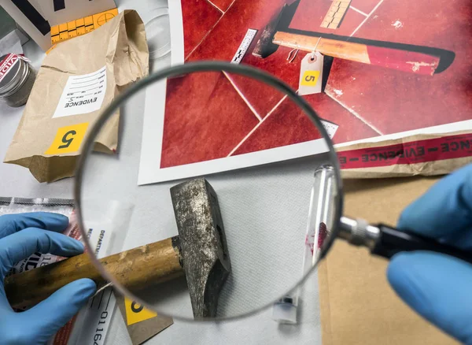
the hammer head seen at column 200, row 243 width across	3 centimeters
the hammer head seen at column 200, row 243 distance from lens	30 centimeters
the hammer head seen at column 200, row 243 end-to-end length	8 centimeters
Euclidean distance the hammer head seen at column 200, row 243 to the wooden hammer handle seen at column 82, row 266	7 centimeters
